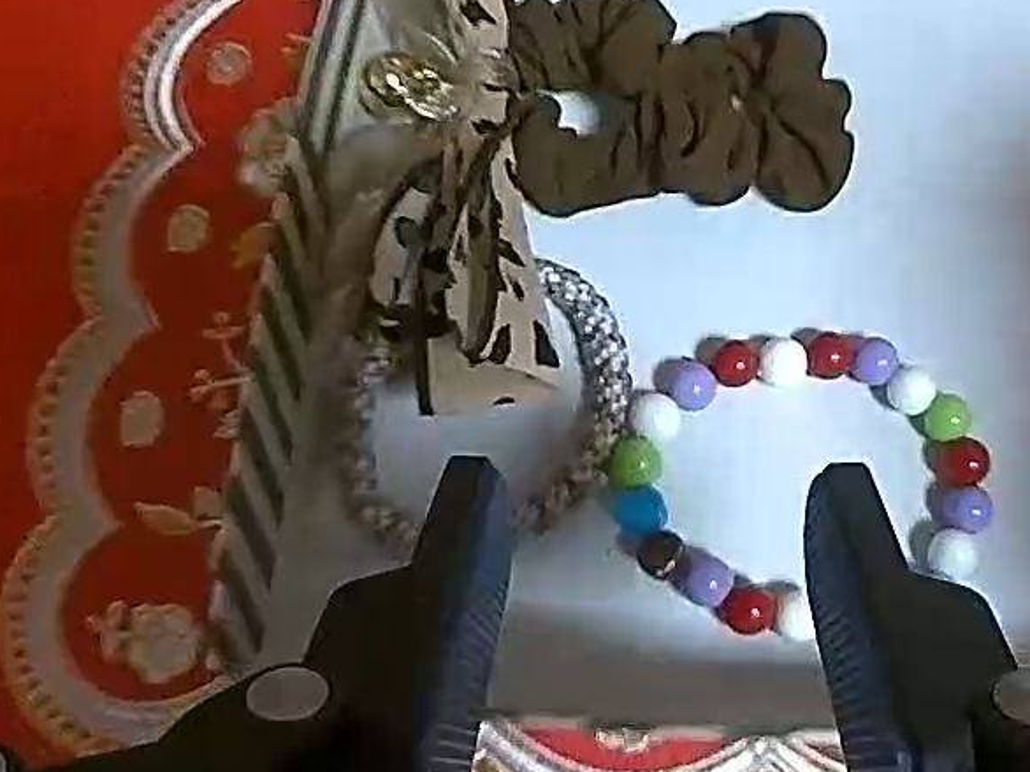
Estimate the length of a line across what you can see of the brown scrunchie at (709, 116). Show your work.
Actual size ≈ 6.8 cm
Opposite edges: (525, 101), (850, 97)
Apparent size = √((850 - 525)² + (101 - 97)²) = 325 px
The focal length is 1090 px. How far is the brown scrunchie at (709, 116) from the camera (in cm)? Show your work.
Depth = focal length × actual size / apparent size = 1090 × 6.8 / 325 = 22.8 cm
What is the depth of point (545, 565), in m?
0.194
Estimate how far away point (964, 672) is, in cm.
8.4
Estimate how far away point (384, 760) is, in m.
0.074
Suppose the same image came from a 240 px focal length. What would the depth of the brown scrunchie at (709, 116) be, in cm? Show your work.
Depth = focal length × actual size / apparent size = 240 × 6.8 / 325 = 5.0 cm
